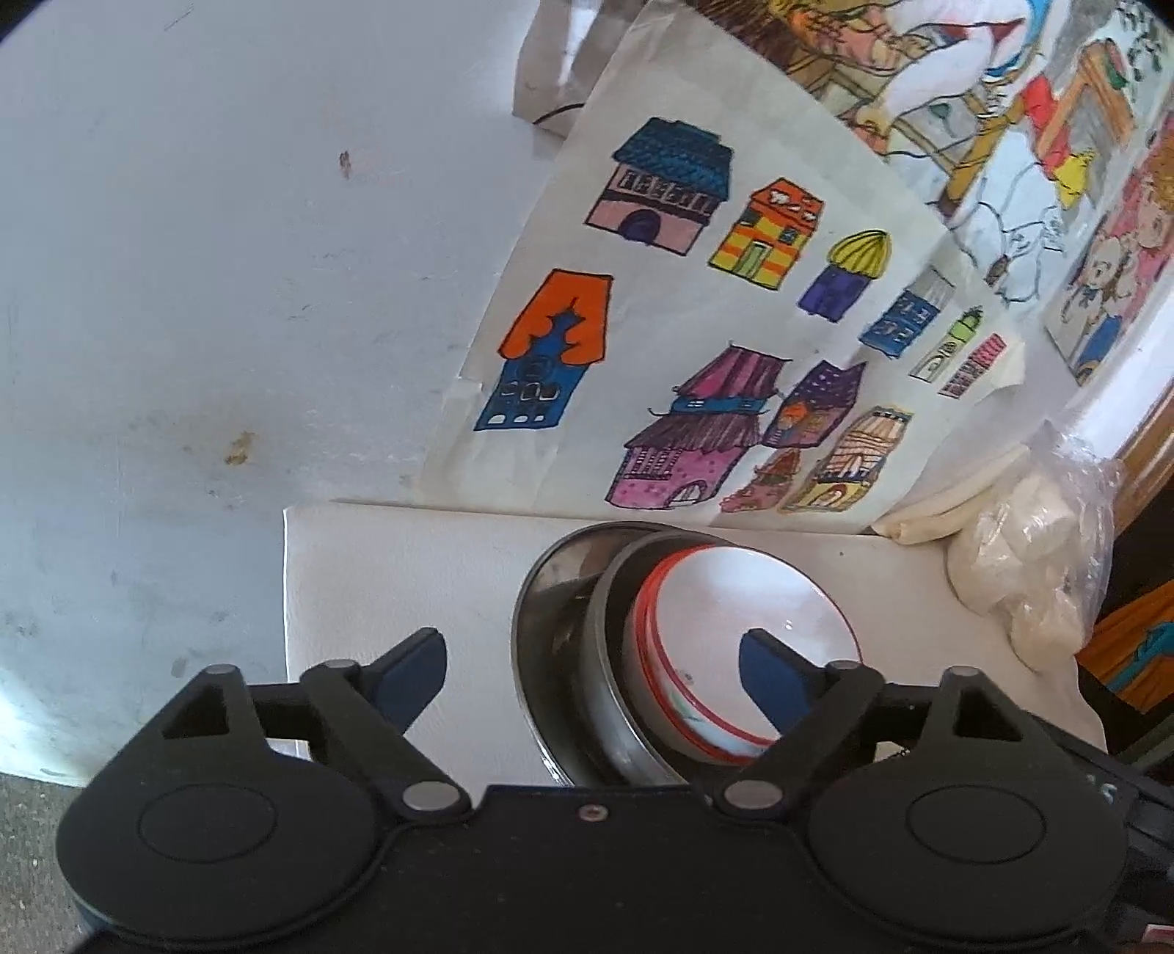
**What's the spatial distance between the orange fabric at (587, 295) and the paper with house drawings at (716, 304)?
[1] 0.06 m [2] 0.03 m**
1

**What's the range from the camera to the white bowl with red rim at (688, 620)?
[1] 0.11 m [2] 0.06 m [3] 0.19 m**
3

